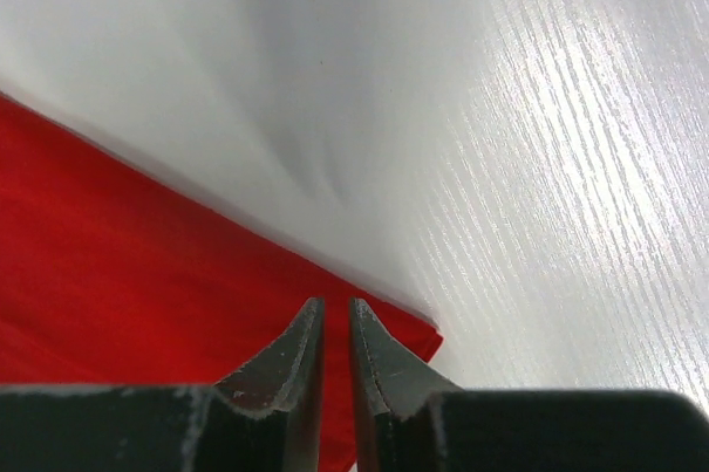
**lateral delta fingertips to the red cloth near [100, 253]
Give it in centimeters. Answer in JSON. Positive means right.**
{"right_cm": -11.0}

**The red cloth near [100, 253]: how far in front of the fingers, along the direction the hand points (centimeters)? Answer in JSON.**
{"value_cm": 5.6}

